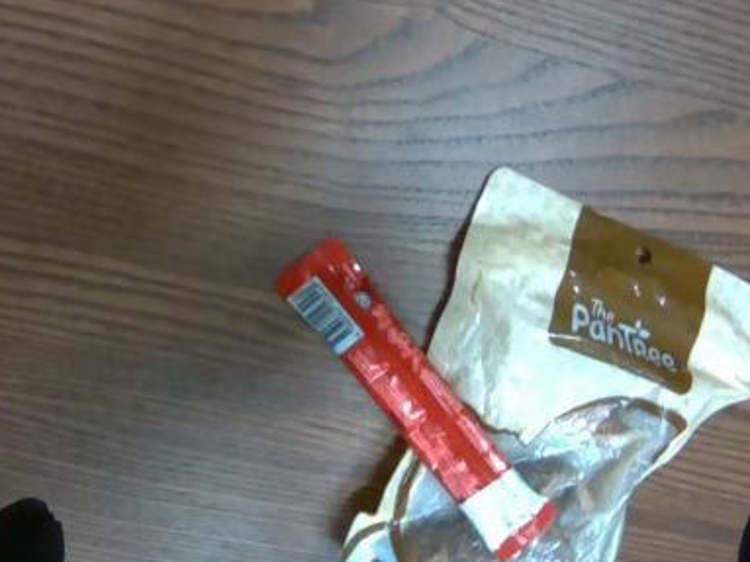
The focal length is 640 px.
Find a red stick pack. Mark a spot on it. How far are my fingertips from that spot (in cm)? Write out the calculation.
Where the fingertips would meet: pixel (384, 535), depth ≈ 9.5 cm
Red stick pack: pixel (324, 286), depth ≈ 26.4 cm
Forward = object depth − fingertip depth = 26.4 − 9.5 = 16.9 cm
Right of the fingertips ≈ -2.7 cm
Down from the fingertips ≈ -4.4 cm
Total distance = √(forward² + right² + down²) = √(16.9² + (-2.7)² + (-4.4)²) = 17.7 cm
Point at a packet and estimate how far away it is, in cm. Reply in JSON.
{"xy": [604, 337], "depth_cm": 26.1}
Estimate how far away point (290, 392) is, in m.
0.279
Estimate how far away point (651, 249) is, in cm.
27.8
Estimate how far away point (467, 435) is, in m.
0.269
